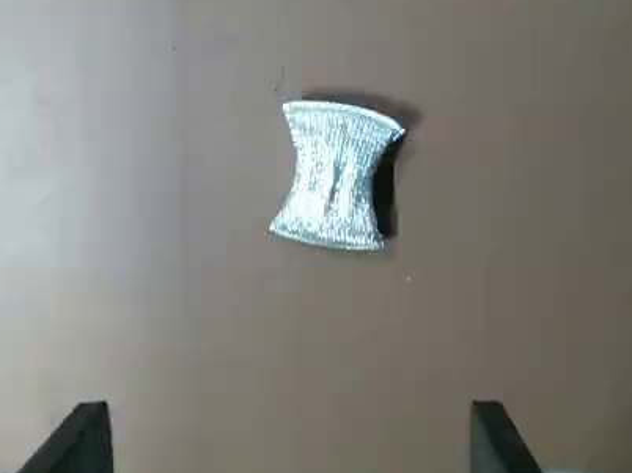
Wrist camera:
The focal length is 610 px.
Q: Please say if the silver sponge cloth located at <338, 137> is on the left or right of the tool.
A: Right.
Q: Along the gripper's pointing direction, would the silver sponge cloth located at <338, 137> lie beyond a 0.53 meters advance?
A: No.
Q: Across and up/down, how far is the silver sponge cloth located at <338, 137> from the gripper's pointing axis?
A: 0.015 meters to the right, then 0.062 meters up.
